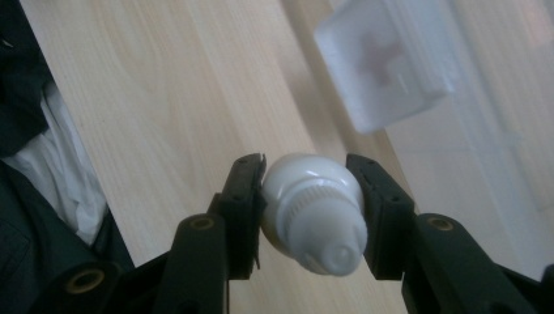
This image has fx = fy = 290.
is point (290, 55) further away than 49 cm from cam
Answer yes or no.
No.

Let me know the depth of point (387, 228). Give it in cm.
7.5

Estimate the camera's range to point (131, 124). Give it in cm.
21.2

